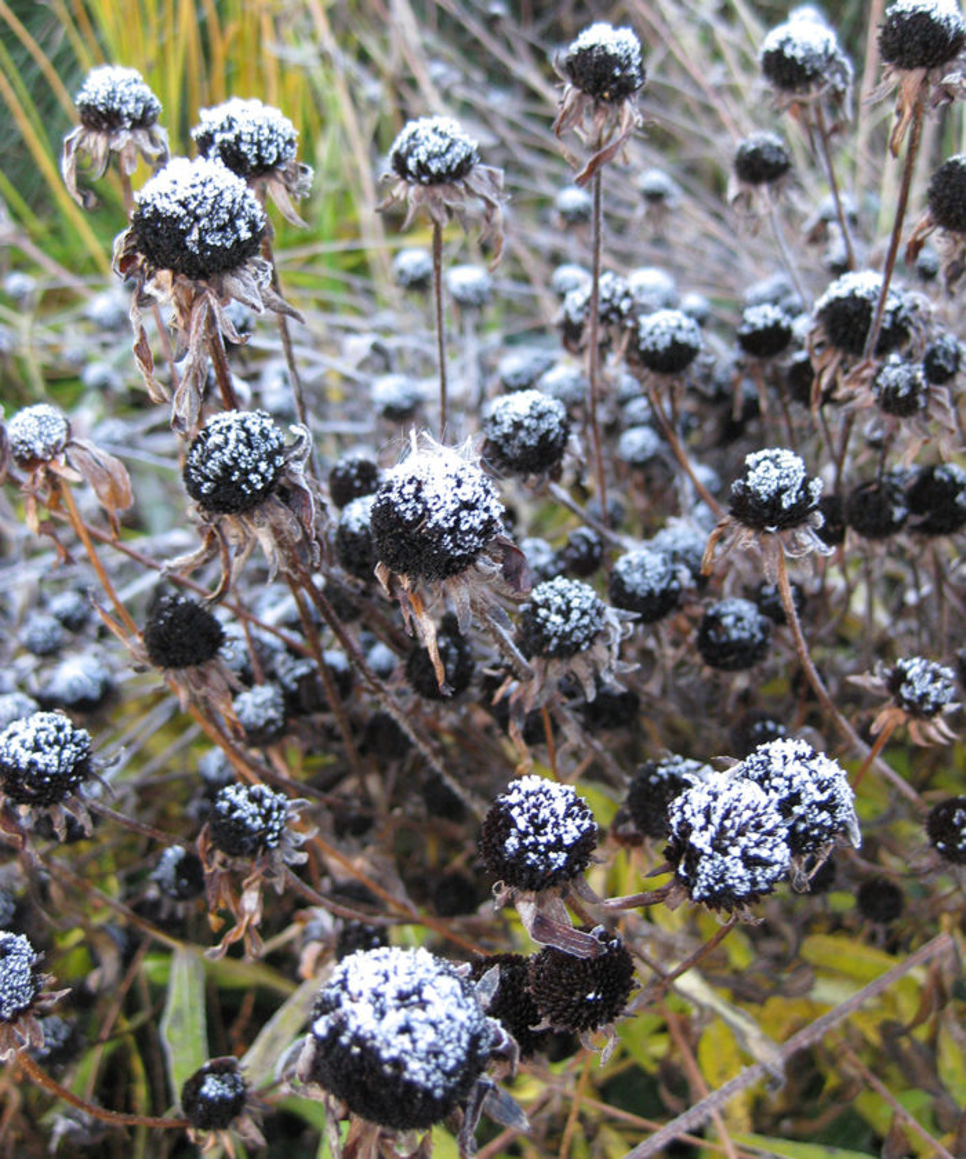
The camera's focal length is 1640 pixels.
the dried plant stem at 595,348 camera depth (mm): 295
the dark brown stem at 896,229 camera depth (mm): 268
the dried flower head at 599,93 camera depth (mm): 272
